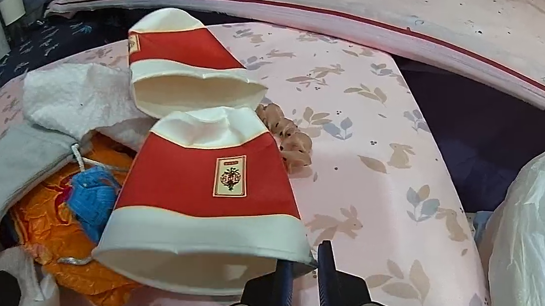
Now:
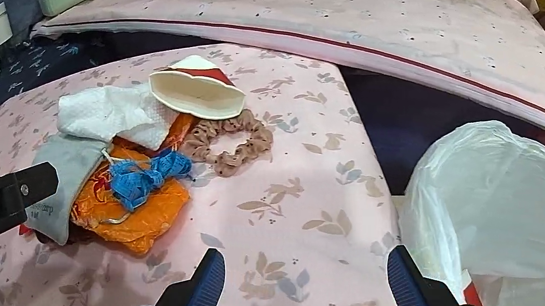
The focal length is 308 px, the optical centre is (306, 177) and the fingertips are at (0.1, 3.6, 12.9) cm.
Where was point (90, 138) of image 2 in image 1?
[59, 131]
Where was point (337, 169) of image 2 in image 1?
[408, 197]
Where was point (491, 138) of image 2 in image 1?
out of view
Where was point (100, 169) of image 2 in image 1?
[67, 174]
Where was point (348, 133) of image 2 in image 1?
[417, 145]
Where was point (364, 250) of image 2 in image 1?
out of view
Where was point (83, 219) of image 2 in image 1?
[33, 245]
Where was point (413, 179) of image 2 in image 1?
[511, 219]
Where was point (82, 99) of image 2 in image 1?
[55, 78]
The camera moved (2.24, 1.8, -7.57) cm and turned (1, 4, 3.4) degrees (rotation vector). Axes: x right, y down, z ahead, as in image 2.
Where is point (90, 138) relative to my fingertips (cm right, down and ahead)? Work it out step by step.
In image 1: (59, 131)
Lens distortion: too large to triangulate
Estimated depth ~ 19.4 cm
Right of the camera ~ -16.8 cm
Down from the camera ~ -3.0 cm
From the fingertips = (right, down, depth) - fingertips = (-16.8, -3.0, 19.4) - (0.1, 3.6, 12.9) = (-16.9, -6.6, 6.5) cm
Would the fingertips close on that exact spot? no
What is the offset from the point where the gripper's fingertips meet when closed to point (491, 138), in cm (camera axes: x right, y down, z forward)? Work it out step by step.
In image 1: out of view, so can't triangulate
Estimated depth ~ 26.6 cm
Right of the camera ~ 18.5 cm
Down from the camera ~ -3.9 cm
From the fingertips = (right, down, depth) - fingertips = (18.5, -3.9, 26.6) - (0.1, 3.6, 12.9) = (18.4, -7.5, 13.7) cm
Would the fingertips close on that exact spot? no
